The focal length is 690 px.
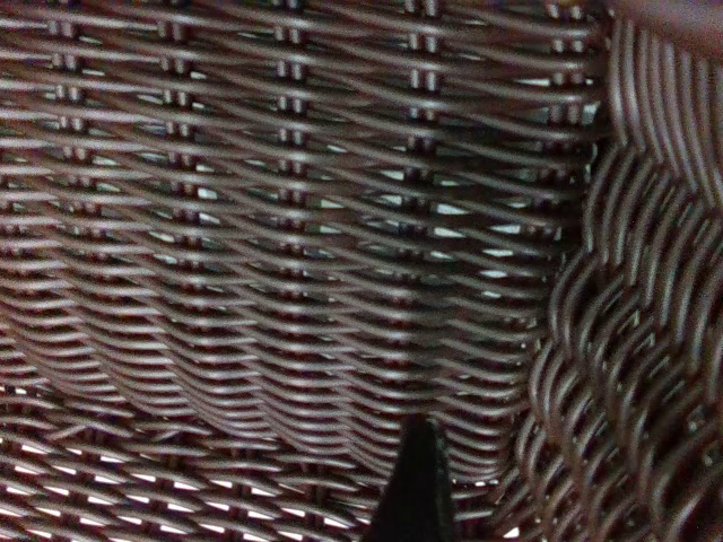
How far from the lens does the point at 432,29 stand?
0.468 ft

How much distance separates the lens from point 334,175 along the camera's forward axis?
16.6cm

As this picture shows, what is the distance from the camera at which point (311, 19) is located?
148 millimetres
